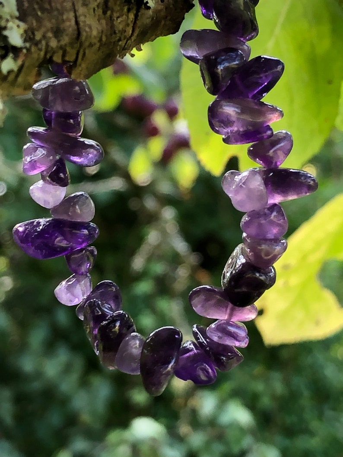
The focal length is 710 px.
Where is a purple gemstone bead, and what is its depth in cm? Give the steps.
Position in the image: (53, 237)
Edges: (14, 238), (98, 234)
Size in pixels = √((98 − 14)² + (238 − 234)²) = 84 px
Physical size ≈ 1.3 cm
Depth = focal length × physical size ÷ size in pixels = 710 × 1.3 ÷ 84 = 11.0 cm
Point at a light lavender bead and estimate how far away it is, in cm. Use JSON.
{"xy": [209, 43], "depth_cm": 10.3}
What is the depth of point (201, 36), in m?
0.10
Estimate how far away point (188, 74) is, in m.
0.13
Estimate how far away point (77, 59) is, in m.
0.10
